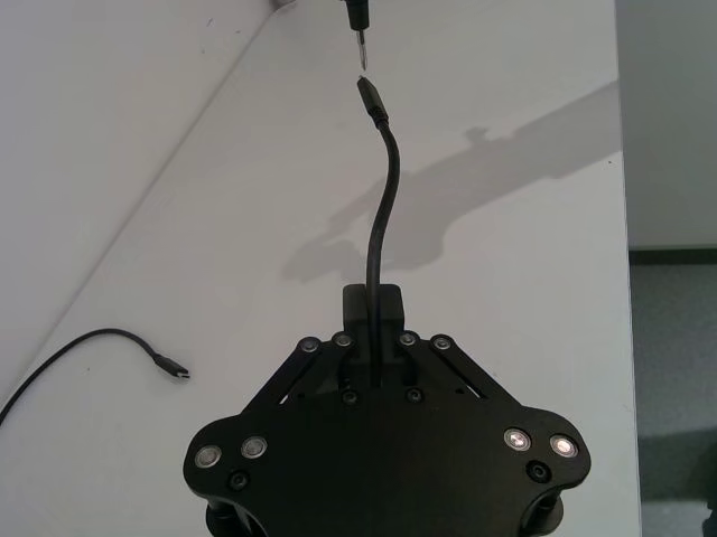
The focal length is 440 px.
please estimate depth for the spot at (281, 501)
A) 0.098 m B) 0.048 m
A) 0.098 m
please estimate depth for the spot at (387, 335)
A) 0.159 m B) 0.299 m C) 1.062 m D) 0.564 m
A) 0.159 m
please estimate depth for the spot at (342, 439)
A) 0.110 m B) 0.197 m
A) 0.110 m
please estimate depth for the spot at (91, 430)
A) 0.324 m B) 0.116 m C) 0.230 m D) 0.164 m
A) 0.324 m
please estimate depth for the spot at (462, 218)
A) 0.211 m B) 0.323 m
B) 0.323 m
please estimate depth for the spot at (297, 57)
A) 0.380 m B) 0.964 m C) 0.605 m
C) 0.605 m
